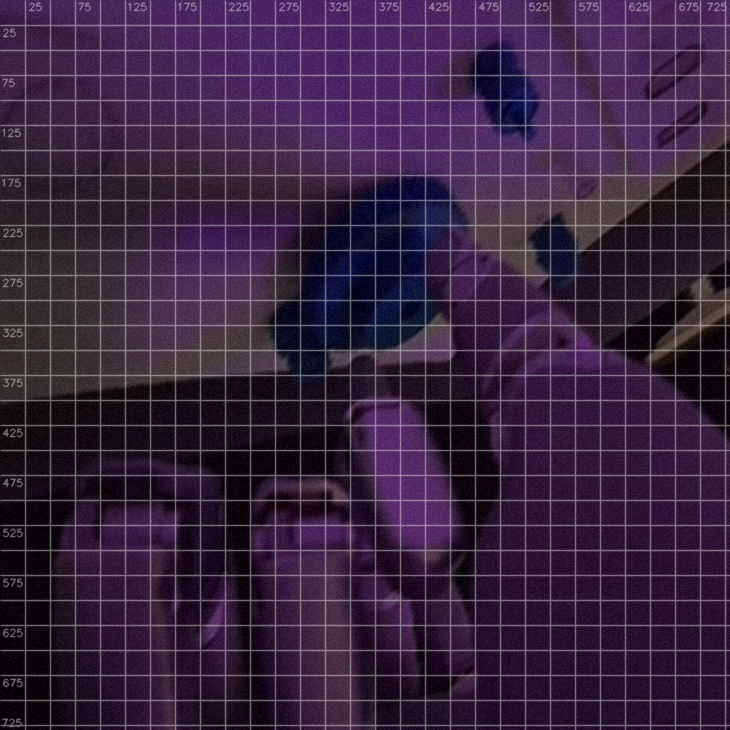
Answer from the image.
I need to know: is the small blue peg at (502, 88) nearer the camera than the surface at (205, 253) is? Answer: Yes
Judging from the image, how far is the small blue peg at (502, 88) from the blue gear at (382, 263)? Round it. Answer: 0.05 m
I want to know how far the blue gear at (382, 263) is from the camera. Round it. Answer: 0.13 m
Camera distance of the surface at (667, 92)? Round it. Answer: 0.12 m
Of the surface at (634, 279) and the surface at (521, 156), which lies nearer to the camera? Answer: The surface at (521, 156)
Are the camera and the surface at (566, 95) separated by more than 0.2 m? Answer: No
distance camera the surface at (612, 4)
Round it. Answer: 0.08 m
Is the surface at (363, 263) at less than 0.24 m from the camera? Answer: Yes
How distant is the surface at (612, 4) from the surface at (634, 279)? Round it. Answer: 0.32 m
